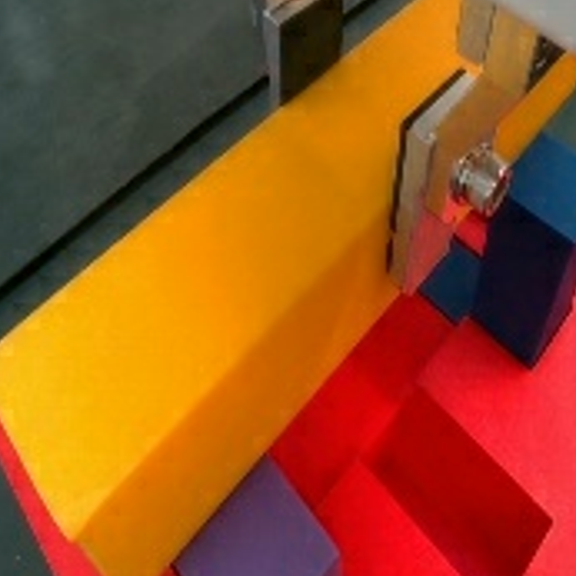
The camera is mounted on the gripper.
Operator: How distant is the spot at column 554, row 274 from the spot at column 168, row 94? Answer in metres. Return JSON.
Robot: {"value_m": 0.277}
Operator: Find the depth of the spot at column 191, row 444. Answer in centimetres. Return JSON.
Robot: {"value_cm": 10.2}
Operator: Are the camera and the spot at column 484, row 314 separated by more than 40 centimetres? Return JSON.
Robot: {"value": false}
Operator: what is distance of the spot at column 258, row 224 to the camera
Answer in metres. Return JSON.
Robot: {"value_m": 0.118}
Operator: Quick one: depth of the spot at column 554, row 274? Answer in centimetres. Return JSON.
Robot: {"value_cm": 16.9}
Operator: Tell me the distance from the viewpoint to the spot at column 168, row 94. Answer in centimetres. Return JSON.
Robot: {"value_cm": 36.5}
